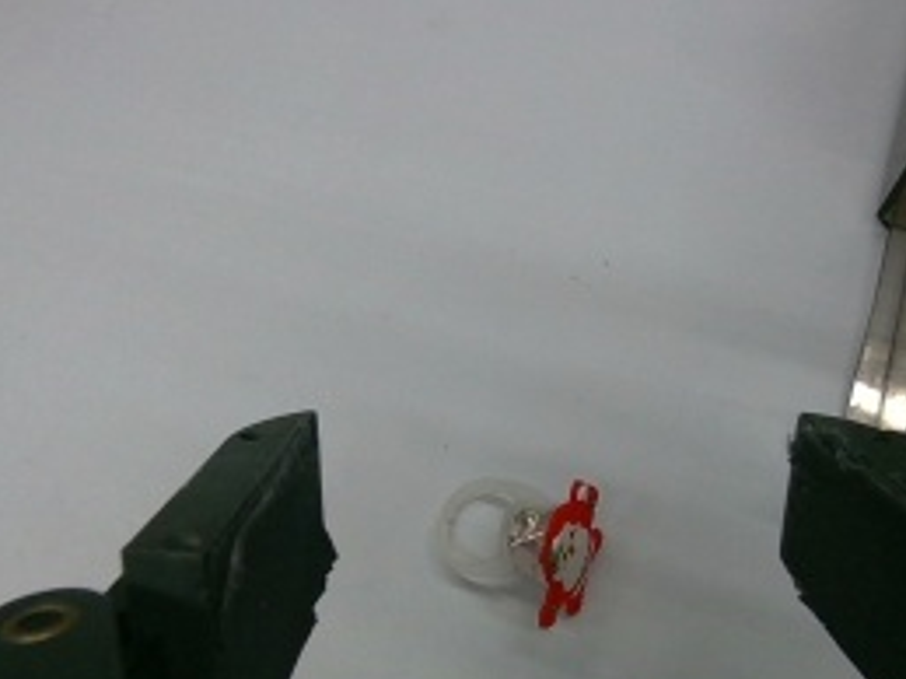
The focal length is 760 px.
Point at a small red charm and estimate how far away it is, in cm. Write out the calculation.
Location: (571, 537)
Endpoints: (548, 629), (587, 484)
Size in the image = √((587 − 548)² + (629 − 484)²) = 150 px
True size ≈ 2.8 cm
Distance from the camera = focal length × true size ÷ size in the image = 760 × 2.8 ÷ 150 = 14.2 cm
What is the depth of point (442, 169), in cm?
20.1
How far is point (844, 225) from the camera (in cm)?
18.1
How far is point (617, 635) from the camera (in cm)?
15.2
